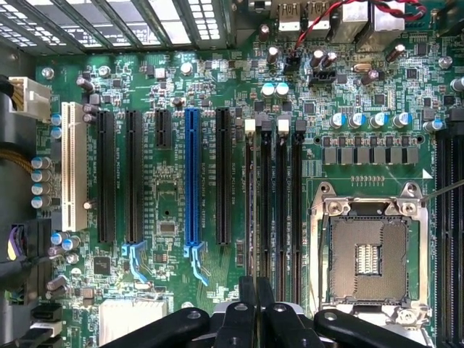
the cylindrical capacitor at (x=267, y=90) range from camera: 7 in.
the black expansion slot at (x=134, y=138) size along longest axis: 4 in.
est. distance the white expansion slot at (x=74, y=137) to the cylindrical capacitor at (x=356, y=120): 7 in.
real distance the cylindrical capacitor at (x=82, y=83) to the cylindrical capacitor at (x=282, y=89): 5 in.
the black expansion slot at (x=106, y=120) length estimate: 3 in.
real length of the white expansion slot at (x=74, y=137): 3 in.
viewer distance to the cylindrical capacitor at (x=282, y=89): 7 in.
